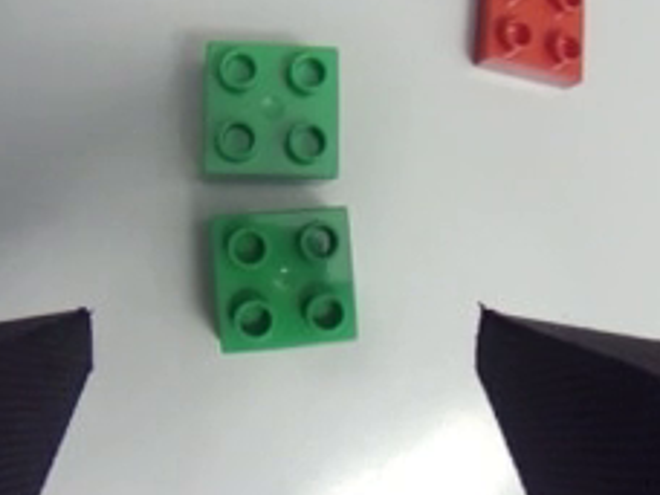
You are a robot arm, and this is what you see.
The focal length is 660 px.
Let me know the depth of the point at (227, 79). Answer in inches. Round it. 6
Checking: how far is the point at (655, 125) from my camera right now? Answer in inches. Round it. 7
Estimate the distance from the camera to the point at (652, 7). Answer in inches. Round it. 8
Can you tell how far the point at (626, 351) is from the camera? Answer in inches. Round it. 3
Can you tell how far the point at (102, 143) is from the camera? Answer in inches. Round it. 6
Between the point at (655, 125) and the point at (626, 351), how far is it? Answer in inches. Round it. 6
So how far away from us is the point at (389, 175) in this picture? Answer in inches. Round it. 7
